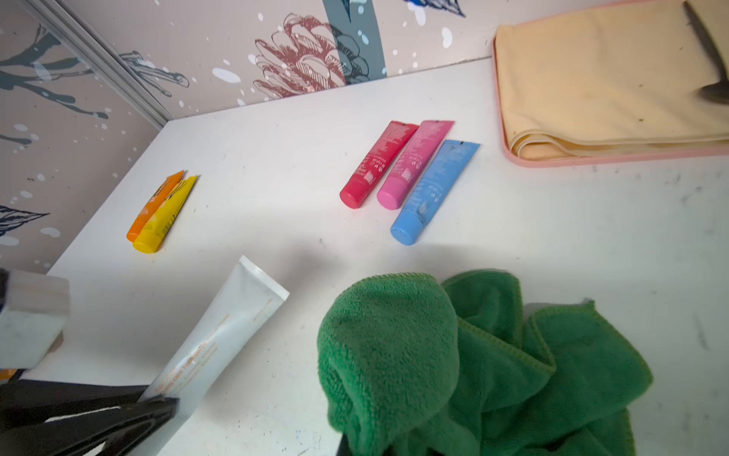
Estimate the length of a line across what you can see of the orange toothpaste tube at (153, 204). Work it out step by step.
Physical size ≈ 13.9 cm
Edges: (127, 239), (178, 172)
Size in the image = sqrt((178 - 127)^2 + (239 - 172)^2) = 84 px
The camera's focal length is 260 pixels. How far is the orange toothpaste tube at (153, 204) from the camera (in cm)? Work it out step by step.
Depth = focal length * physical size / size in the image = 260 * 13.9 / 84 = 43.0 cm
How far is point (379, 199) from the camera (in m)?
0.292
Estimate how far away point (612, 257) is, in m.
0.210
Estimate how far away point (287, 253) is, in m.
0.311
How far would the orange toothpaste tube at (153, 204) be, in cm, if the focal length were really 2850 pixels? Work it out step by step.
Depth = focal length * physical size / size in the image = 2850 * 13.9 / 84 = 471.6 cm
